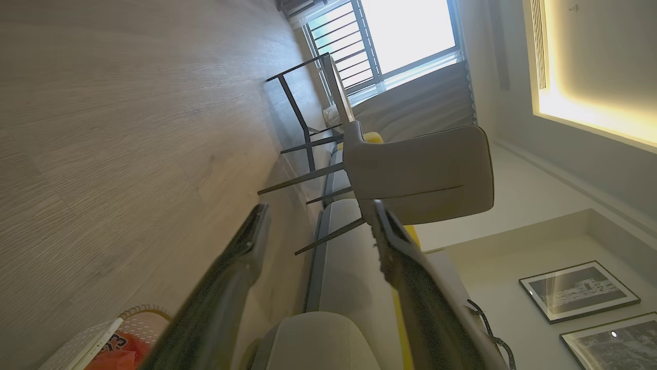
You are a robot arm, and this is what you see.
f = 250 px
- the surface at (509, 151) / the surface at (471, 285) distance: 2.112 metres
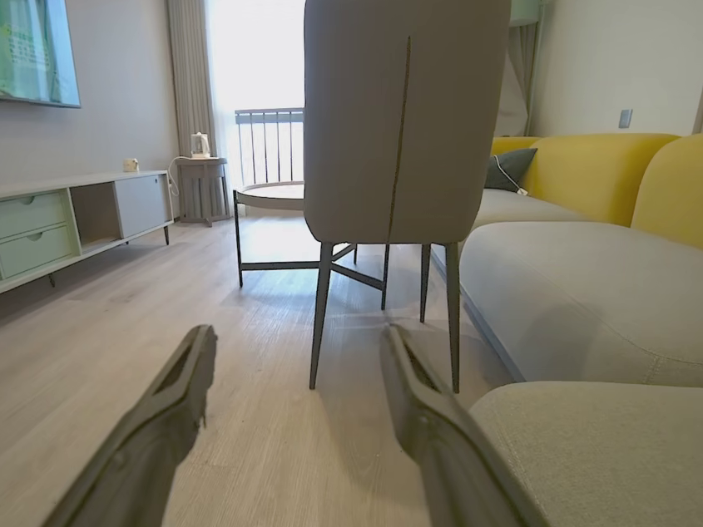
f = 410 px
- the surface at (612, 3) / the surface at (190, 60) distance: 3.057 metres
